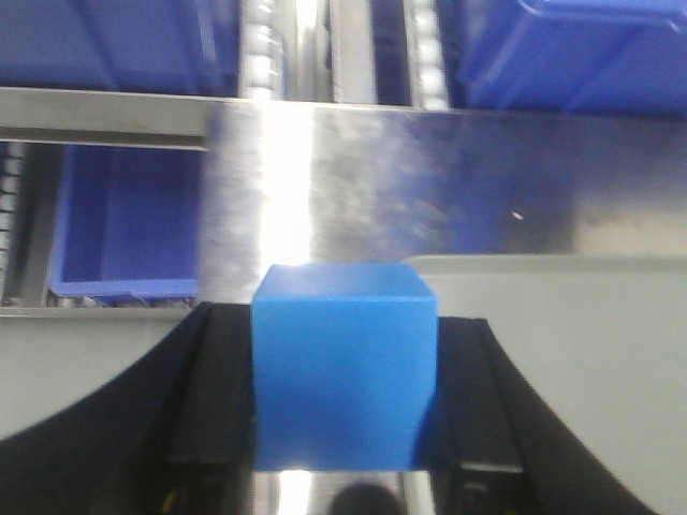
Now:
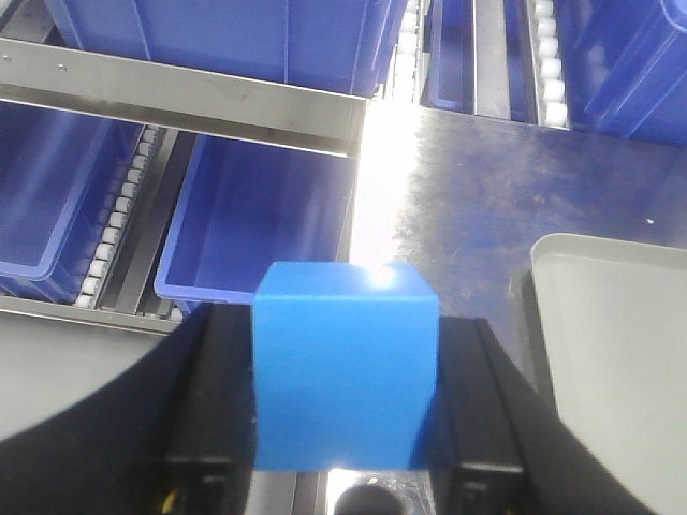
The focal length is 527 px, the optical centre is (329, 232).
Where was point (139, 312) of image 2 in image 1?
[49, 305]
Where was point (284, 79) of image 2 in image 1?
[111, 87]
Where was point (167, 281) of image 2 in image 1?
[65, 279]
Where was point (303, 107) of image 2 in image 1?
[145, 111]
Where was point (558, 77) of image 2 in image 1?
[434, 34]
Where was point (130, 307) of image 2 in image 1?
[36, 302]
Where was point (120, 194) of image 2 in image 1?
[9, 174]
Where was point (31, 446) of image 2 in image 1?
on the gripper
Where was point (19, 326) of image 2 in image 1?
out of view
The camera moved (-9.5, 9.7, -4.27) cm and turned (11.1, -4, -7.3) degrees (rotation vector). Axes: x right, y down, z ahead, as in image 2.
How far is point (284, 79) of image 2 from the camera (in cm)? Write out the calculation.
In image 1: (111, 87)
Lens distortion: small
With the camera's turn undone = (111, 87) rotated by (-11.1, 4, 7.3) degrees = (173, 172)
Disparity in x = 173 - 284 = -111 px
Pixels from centre = 173 - 329 = -156 px
Depth = (focal length · move right - pixels from centre · move ahead) / disparity = (527 · (-9.5) - (-156) · (-4.27)) / (-111) = (-5006.5 - 666.12) / (-111) = -5672.62 / (-111) = 51.1 cm
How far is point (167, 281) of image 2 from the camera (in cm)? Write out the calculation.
In image 1: (65, 279)
Lens distortion: small
With the camera's turn undone = (65, 279) rotated by (-11.1, 4, 7.3) degrees = (92, 349)
Disparity in x = 92 - 167 = -75 px
Pixels from centre = 92 - 329 = -237 px
Depth = (focal length · move right - pixels from centre · move ahead) / disparity = (527 · (-9.5) - (-237) · (-4.27)) / (-75) = (-5006.5 - 1011.99) / (-75) = -6018.49 / (-75) = 80.2 cm
